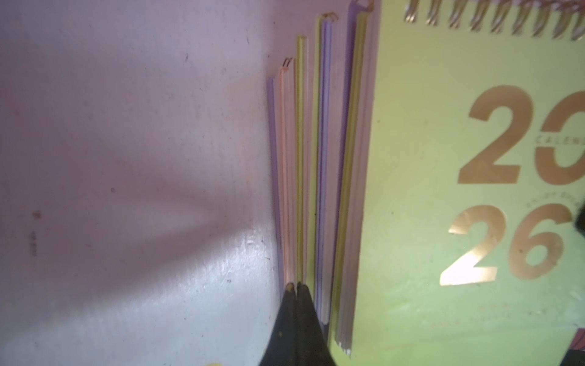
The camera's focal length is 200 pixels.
What's the camera's distance to point (154, 144)?
Answer:
about 0.10 meters
How far off is point (102, 270) from whoever took this picture?
Answer:
about 0.09 meters
From where this photo was taken, how far away is point (108, 322)?
Answer:
about 0.10 meters
Does point (79, 31) lie beyond 0.04 meters of the camera?
Answer:
yes
Could you estimate how far point (231, 148) is from the camera?
Answer:
about 0.11 meters
Measure how far point (154, 144) and point (108, 322) are from each other.
Answer:
about 0.08 meters
